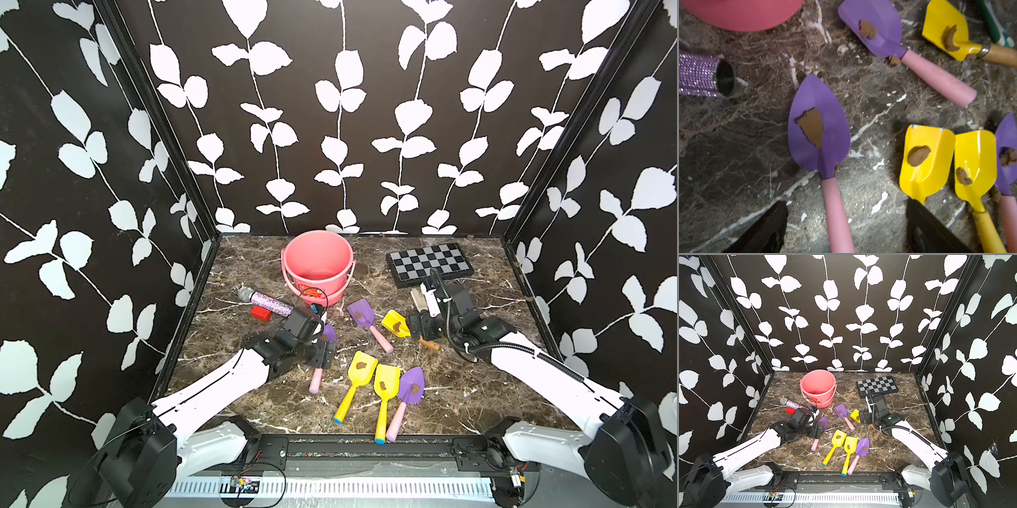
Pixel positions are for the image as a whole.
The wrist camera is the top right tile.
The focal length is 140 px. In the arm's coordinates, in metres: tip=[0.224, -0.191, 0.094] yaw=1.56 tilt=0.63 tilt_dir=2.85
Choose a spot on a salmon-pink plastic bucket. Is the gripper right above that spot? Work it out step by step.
Salmon-pink plastic bucket: at (742, 13)
Where the gripper would land: (832, 180)
Error right in the image ≈ -0.094 m
Error up in the image ≈ 0.159 m
Image right, in the arm's axes = (cos(yaw), sin(yaw)) = (cos(1.56), sin(1.56)) = (0.011, 1.000)
Image up, in the arm's axes = (-sin(yaw), cos(yaw)) = (-1.000, 0.011)
Move = error right · image right + error up · image up = -0.094 · (0.011, 1.000) + 0.159 · (-1.000, 0.011) = (-0.160, -0.092) m
New position = tip + move = (0.224, -0.191) + (-0.160, -0.092) = (0.064, -0.283) m
Distance to move = √((-0.160)² + (-0.092)²) = 0.185 m
Lined up (within 0.02 m)? 0.185 ≥ 0.02, so no
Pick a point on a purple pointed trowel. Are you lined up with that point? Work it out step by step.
Purple pointed trowel: at (836, 137)
Where the gripper would land: (832, 180)
Error right in the image ≈ 0.005 m
Error up in the image ≈ 0.045 m
Image right, in the arm's axes = (cos(yaw), sin(yaw)) = (cos(1.56), sin(1.56)) = (0.011, 1.000)
Image up, in the arm's axes = (-sin(yaw), cos(yaw)) = (-1.000, 0.011)
Move = error right · image right + error up · image up = 0.005 · (0.011, 1.000) + 0.045 · (-1.000, 0.011) = (-0.045, 0.005) m
New position = tip + move = (0.224, -0.191) + (-0.045, 0.005) = (0.179, -0.186) m
Distance to move = √((-0.045)² + 0.005²) = 0.045 m
Lined up (within 0.02 m)? 0.045 ≥ 0.02, so no
